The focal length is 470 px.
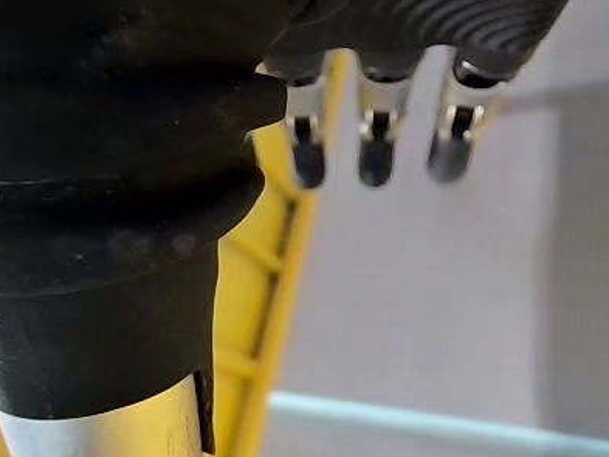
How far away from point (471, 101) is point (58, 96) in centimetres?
13.0

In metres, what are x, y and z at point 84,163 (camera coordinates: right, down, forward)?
(-0.023, -0.007, 0.050)

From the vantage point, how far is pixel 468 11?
9.1cm

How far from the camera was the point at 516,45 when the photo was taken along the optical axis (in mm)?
100

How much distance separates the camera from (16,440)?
0.06 metres

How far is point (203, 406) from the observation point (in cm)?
6.6

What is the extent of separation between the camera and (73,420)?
0.06 metres

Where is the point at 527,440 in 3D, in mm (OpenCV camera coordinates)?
(395, 376, 806)

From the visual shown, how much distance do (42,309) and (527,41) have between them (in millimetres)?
102

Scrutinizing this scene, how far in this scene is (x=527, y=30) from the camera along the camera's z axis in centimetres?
9.5

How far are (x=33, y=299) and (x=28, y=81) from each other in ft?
0.07

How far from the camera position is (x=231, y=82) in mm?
61

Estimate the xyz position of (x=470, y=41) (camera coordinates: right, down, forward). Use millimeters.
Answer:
(35, -39, 99)

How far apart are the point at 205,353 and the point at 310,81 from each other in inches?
4.23

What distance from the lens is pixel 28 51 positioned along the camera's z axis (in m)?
0.05

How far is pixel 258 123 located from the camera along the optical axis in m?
0.07
